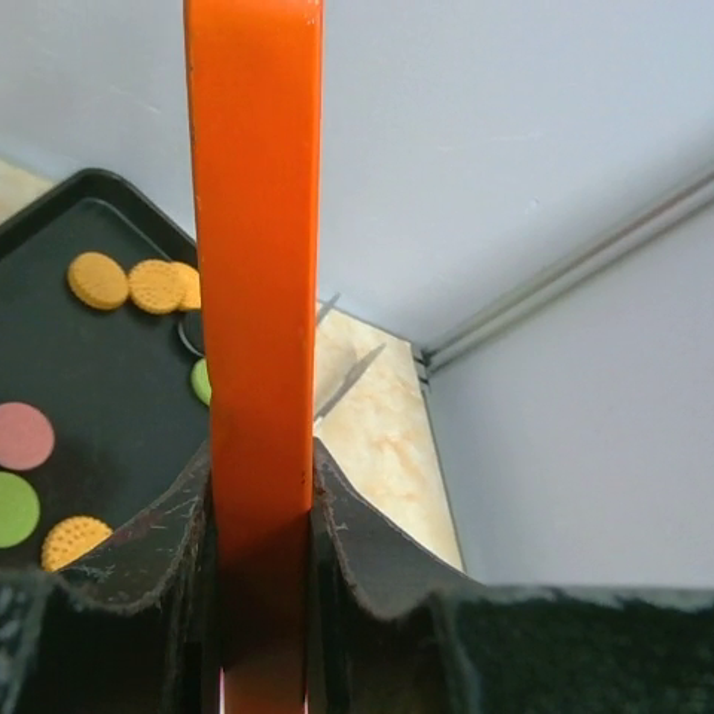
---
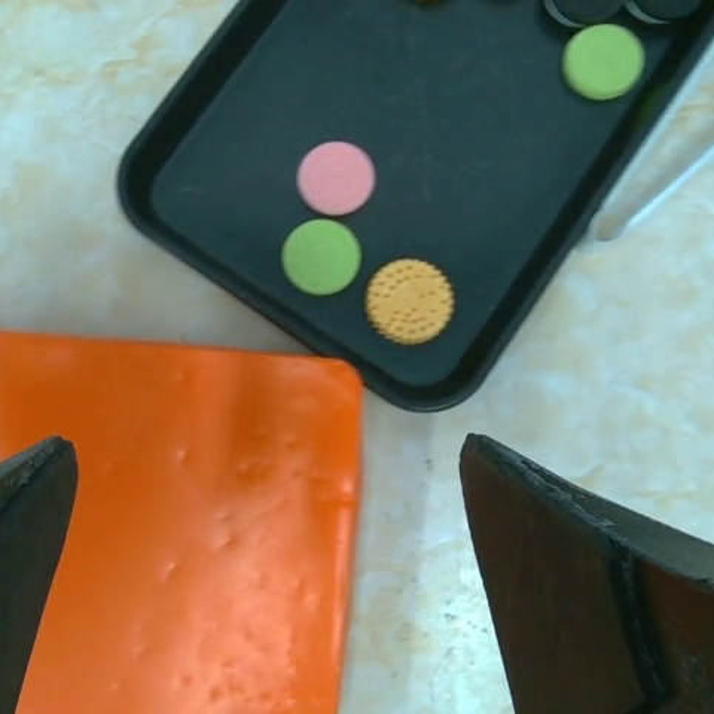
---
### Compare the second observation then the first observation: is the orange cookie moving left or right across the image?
left

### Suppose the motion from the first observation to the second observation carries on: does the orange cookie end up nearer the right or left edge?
right

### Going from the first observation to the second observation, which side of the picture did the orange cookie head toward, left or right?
right

